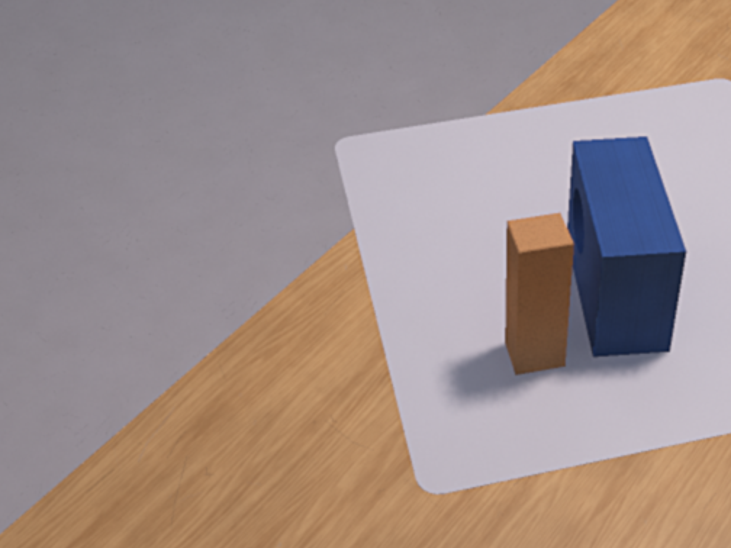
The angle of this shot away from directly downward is 46 deg.
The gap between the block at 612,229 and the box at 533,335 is 20 mm.
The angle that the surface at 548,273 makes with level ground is 90 deg.
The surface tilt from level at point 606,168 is 0 deg.
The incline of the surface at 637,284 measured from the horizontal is 90 deg.
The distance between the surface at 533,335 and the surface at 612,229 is 85 mm.
